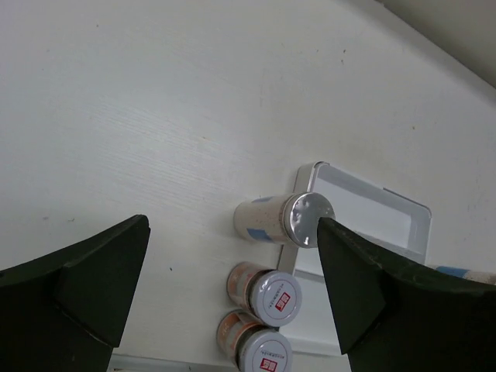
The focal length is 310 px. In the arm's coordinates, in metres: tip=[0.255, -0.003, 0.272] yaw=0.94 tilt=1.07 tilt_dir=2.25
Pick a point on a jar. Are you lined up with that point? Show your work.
Jar: pixel (267, 292)
Spot straight below the gripper: (150, 224)
Error right in the image ≈ 0.118 m
Error up in the image ≈ -0.076 m
Image right, in the arm's axes = (cos(yaw), sin(yaw)) = (cos(0.94), sin(0.94)) = (0.590, 0.808)
Image up, in the arm's axes = (-sin(yaw), cos(yaw)) = (-0.808, 0.590)
Move = error right × image right + error up × image up = 0.118 × (0.590, 0.808) + (-0.076) × (-0.808, 0.590) = (0.131, 0.051) m
Goal = tip + move = (0.255, -0.003) + (0.131, 0.051) = (0.386, 0.048) m
Length of the move = √(0.131² + 0.051²) = 0.141 m
Lined up (within 0.02 m)? 0.141 ≥ 0.02, so no
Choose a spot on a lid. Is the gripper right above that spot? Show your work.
Lid: pixel (305, 208)
Spot straight below the gripper: (150, 224)
Error right in the image ≈ 0.129 m
Error up in the image ≈ 0.016 m
Image right, in the arm's axes = (cos(yaw), sin(yaw)) = (cos(0.94), sin(0.94)) = (0.590, 0.808)
Image up, in the arm's axes = (-sin(yaw), cos(yaw)) = (-0.808, 0.590)
Move = error right × image right + error up × image up = 0.129 × (0.590, 0.808) + 0.016 × (-0.808, 0.590) = (0.063, 0.114) m
Goal = tip + move = (0.255, -0.003) + (0.063, 0.114) = (0.318, 0.111) m
Length of the move = √(0.063² + 0.114²) = 0.130 m
Lined up (within 0.02 m)? 0.130 ≥ 0.02, so no
